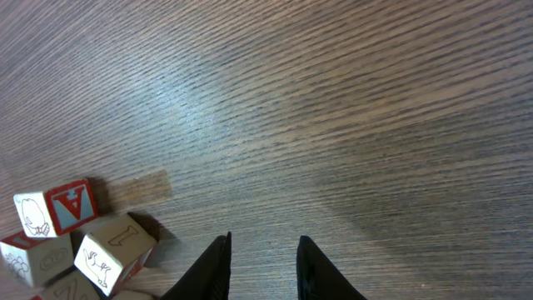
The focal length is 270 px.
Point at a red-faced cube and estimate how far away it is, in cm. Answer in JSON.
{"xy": [56, 209], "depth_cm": 16.3}
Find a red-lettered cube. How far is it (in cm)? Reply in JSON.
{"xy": [117, 246], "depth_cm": 15.6}
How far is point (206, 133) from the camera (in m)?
0.14
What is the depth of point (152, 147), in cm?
16.0
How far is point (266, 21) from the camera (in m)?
0.12
